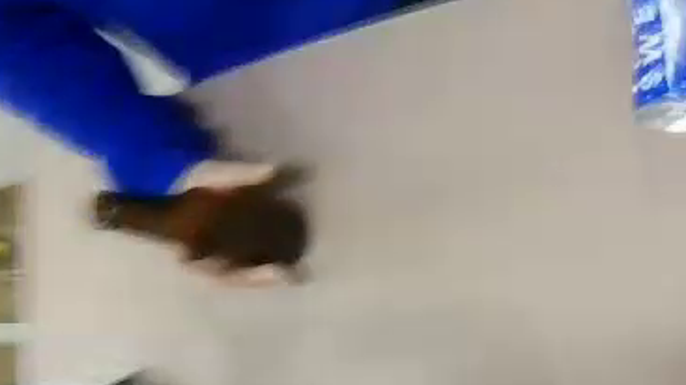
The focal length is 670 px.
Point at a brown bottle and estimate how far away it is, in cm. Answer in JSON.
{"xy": [243, 227], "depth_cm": 50.1}
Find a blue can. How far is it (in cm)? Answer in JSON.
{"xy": [675, 96], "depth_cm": 33.4}
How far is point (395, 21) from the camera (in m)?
0.506
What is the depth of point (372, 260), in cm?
51.4
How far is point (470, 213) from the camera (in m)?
0.465
